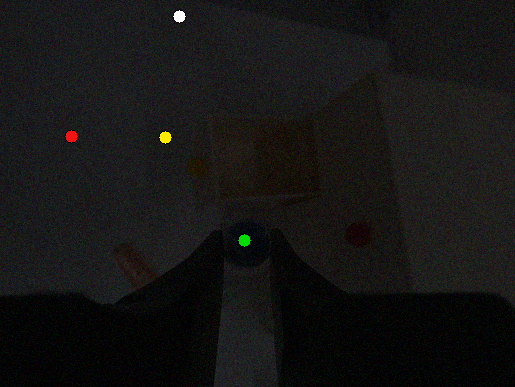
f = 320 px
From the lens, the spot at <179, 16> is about 43.6cm away.
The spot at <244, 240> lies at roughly 13.0cm from the camera.
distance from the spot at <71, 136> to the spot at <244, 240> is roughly 31.4cm
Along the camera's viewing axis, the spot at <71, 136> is 35.3cm out.
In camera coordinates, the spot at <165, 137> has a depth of 39.6cm.
